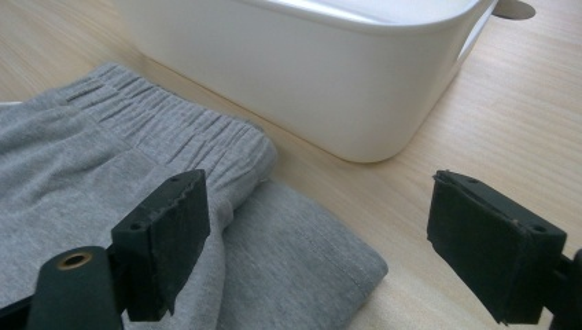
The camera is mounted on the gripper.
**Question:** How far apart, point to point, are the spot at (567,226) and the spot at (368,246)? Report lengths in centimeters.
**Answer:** 11.3

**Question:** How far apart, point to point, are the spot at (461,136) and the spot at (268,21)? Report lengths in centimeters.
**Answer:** 15.0

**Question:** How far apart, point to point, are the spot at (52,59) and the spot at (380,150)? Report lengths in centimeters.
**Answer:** 31.2

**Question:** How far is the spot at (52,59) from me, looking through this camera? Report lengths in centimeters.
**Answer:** 28.1

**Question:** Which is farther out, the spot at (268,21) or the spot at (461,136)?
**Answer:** spot at (461,136)

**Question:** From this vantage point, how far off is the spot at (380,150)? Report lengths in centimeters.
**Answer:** 17.4

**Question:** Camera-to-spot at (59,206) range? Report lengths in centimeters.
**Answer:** 15.2

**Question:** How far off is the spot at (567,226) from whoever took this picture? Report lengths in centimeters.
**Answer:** 15.9

